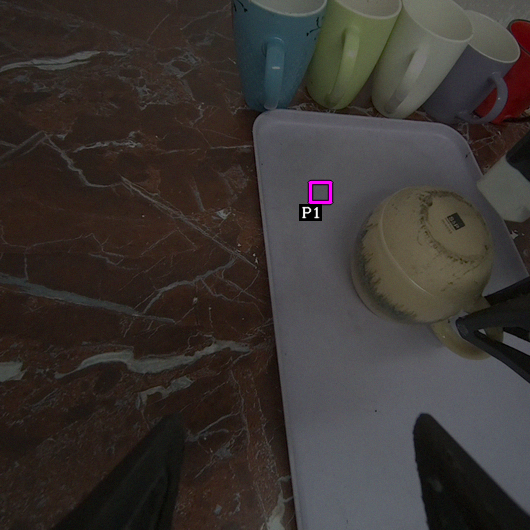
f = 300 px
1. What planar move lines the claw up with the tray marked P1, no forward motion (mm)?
23 mm right and 12 mm up
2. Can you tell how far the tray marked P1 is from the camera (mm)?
roughly 303 mm
